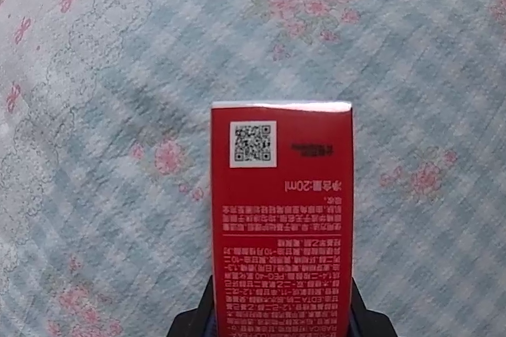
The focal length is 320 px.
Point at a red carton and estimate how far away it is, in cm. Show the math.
Pixel: (282, 160)
Edge pixels: (213, 258), (351, 258)
Apparent span = 351 − 213 = 138 px
Actual span ≈ 3.9 cm
Depth = focal length × actual span / apparent span = 320 × 3.9 / 138 = 9.0 cm
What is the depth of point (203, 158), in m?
0.13
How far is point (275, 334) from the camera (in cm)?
9.2
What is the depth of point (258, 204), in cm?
8.9
